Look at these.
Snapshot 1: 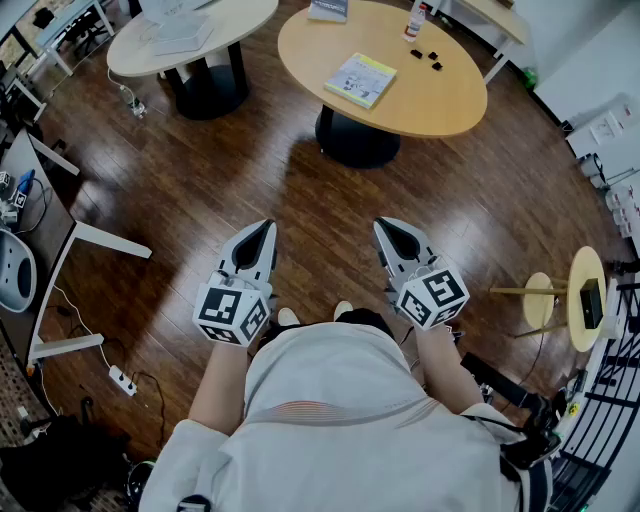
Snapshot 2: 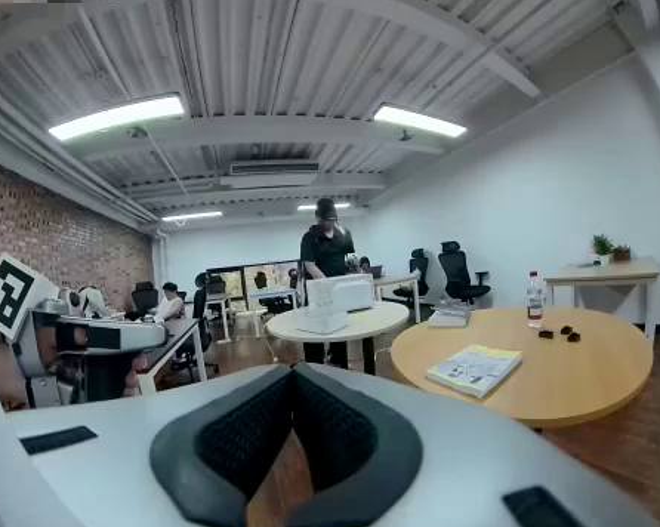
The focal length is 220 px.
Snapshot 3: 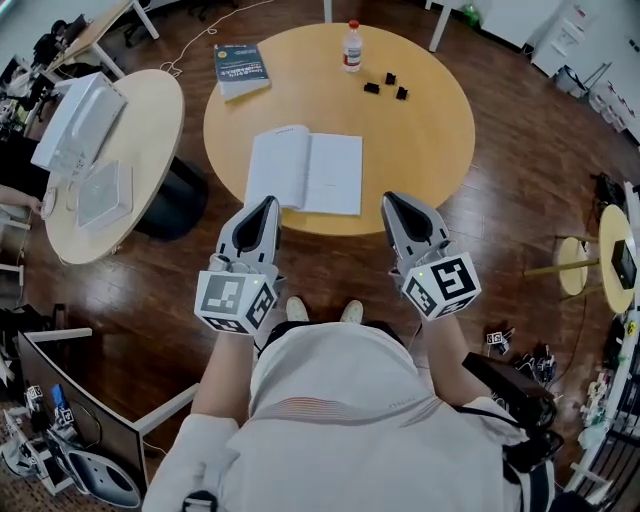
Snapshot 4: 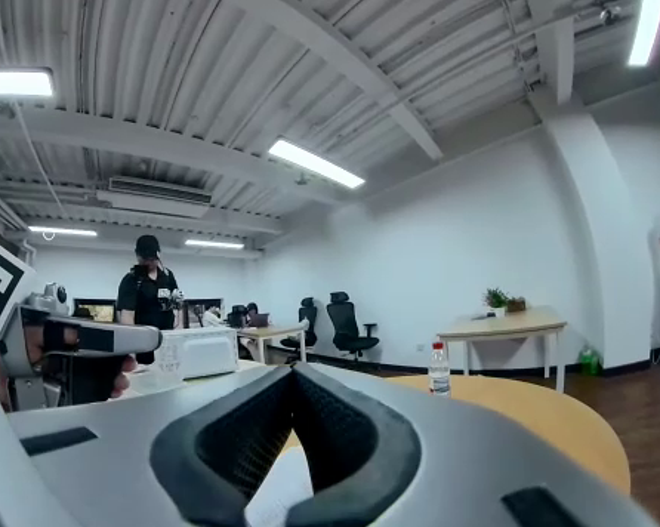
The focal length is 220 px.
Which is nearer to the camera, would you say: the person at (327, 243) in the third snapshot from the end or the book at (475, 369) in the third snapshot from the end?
book
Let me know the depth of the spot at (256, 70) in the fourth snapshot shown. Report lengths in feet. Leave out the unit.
4.7
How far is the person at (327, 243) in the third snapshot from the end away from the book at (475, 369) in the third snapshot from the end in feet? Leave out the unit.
4.5
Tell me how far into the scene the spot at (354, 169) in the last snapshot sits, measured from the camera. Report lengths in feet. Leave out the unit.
10.8
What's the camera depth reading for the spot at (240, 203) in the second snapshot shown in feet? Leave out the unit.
15.5
